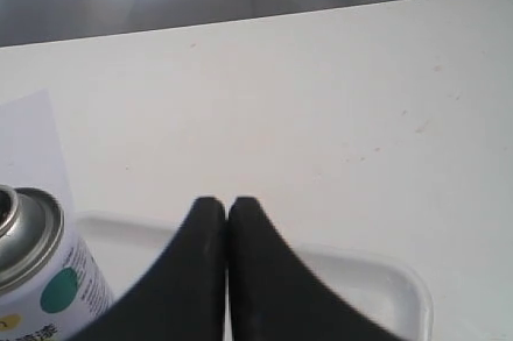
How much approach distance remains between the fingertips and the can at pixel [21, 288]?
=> 0.097 m
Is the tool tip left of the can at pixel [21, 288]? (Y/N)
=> N
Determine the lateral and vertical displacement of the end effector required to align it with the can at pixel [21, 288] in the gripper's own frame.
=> left: 0.081 m, down: 0.077 m
